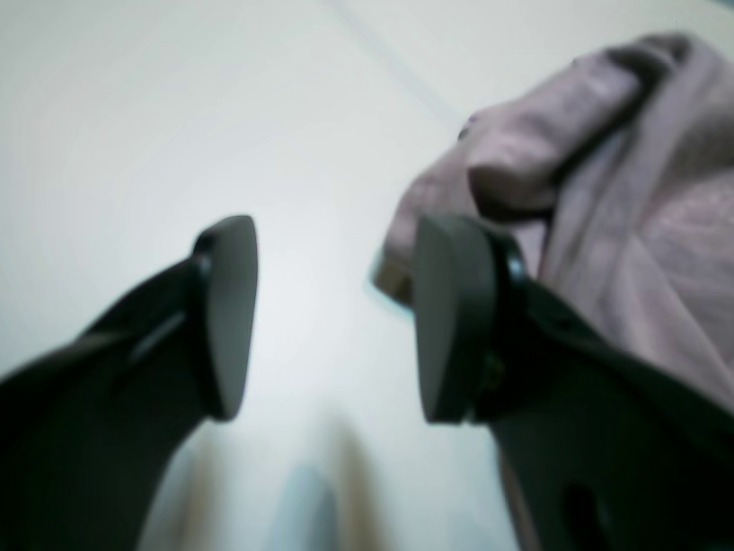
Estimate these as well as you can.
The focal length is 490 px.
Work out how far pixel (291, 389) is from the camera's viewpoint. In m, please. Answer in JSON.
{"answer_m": 0.177}

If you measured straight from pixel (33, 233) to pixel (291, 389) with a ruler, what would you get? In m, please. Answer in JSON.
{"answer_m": 0.117}

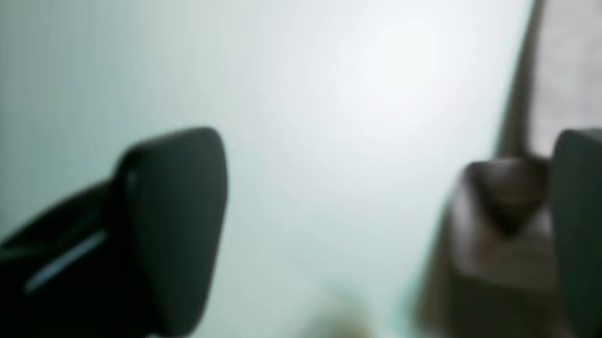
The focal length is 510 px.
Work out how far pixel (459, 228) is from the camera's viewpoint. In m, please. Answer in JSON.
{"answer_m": 0.195}

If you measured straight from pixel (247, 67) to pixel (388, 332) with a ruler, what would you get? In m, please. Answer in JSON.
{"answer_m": 0.117}

